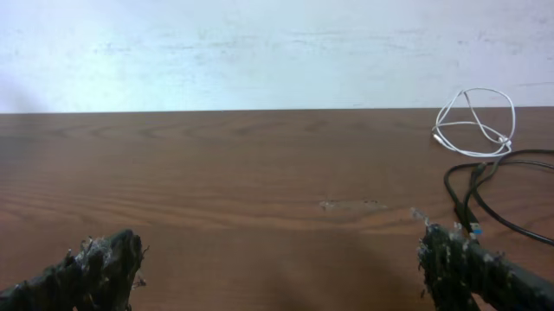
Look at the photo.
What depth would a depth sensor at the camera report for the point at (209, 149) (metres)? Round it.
about 0.49 m
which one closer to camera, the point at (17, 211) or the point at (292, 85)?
the point at (17, 211)
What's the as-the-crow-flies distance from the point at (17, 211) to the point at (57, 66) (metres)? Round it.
about 0.39 m
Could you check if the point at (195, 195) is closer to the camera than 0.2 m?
no
